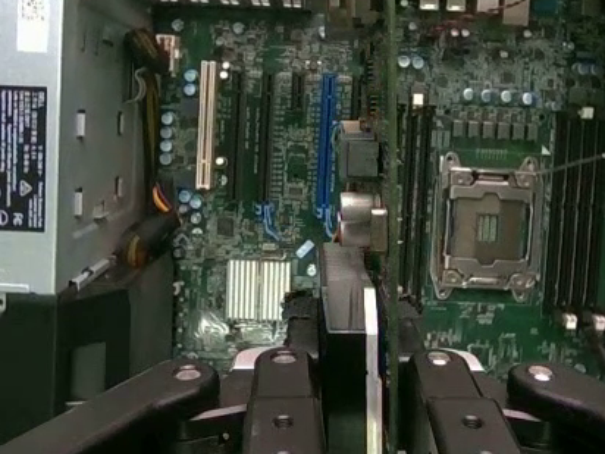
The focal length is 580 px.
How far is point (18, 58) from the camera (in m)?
0.252
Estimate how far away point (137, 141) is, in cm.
37.7
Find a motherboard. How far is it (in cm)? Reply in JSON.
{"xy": [504, 118], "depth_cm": 40.1}
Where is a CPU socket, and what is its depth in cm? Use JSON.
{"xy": [488, 209], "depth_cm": 40.1}
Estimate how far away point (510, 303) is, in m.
0.407
